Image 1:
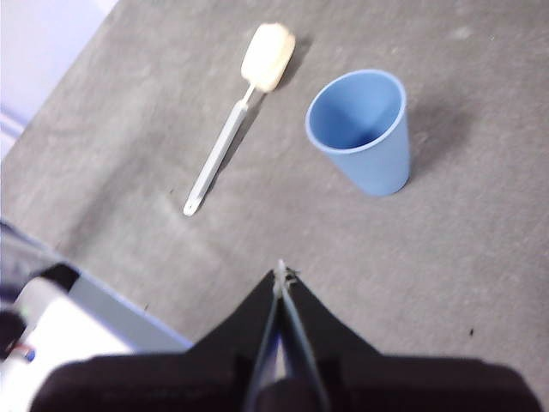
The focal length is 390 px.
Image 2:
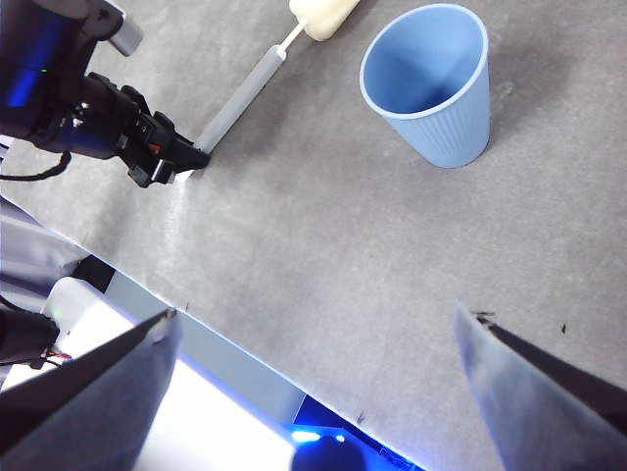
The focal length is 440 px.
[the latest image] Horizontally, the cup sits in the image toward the right.
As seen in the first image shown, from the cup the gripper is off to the left.
